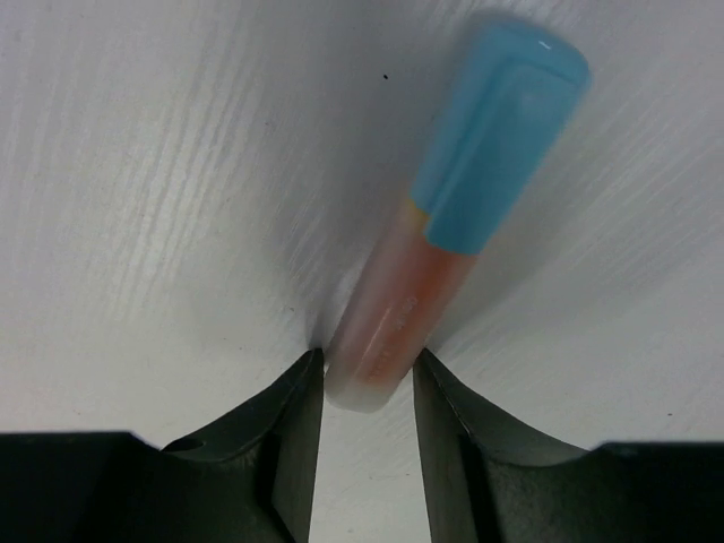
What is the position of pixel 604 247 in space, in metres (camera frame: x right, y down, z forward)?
(0.063, -0.009, 0.120)

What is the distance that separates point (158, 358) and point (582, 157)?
5.49 inches

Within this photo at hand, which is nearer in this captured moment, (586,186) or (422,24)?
(422,24)

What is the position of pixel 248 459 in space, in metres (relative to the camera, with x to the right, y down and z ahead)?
(-0.018, 0.026, 0.064)

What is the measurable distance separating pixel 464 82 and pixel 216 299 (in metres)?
0.090

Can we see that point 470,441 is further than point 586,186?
No

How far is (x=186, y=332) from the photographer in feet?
0.459

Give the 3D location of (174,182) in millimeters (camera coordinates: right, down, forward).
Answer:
(-48, -24, 109)

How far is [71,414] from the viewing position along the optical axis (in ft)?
0.547

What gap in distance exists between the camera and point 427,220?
0.103 metres

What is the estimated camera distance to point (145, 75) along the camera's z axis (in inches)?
3.68

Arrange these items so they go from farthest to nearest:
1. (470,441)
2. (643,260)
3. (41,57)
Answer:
(643,260), (41,57), (470,441)

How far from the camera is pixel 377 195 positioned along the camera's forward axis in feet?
0.363

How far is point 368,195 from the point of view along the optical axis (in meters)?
0.111

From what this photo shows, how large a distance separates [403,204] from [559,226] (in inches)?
1.65

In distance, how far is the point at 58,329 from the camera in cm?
13.9

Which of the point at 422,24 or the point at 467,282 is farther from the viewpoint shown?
the point at 467,282

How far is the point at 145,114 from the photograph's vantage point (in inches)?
3.88

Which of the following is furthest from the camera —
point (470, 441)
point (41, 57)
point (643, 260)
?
point (643, 260)

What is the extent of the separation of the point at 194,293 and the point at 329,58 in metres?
0.077

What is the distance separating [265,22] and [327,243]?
0.053m

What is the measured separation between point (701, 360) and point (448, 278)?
4.06 inches

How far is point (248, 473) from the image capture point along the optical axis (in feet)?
0.208
